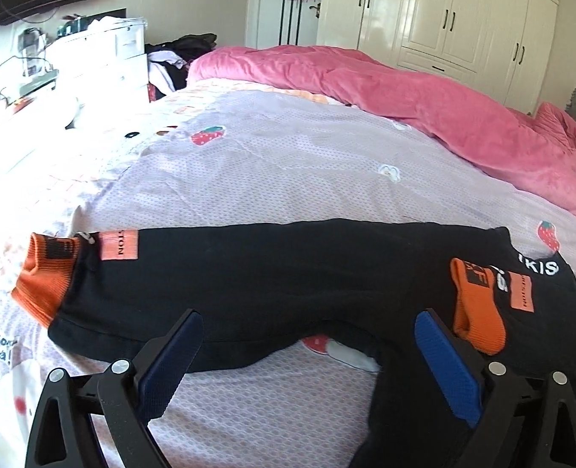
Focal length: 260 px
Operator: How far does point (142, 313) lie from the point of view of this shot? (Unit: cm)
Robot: 16.5 cm.
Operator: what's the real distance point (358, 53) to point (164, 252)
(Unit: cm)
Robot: My estimate is 154.8 cm.
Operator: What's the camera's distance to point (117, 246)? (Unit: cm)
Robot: Looks like 20.3 cm.
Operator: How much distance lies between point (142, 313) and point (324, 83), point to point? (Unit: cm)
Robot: About 62.9 cm.
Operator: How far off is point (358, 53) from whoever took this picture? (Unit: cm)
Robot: Around 121.5 cm.
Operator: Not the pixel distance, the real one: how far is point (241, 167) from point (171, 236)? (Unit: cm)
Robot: About 13.0 cm, straight-line.
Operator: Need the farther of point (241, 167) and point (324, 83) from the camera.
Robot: Point (324, 83) is further away.
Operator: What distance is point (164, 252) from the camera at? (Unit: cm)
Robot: Close to 20.8 cm.
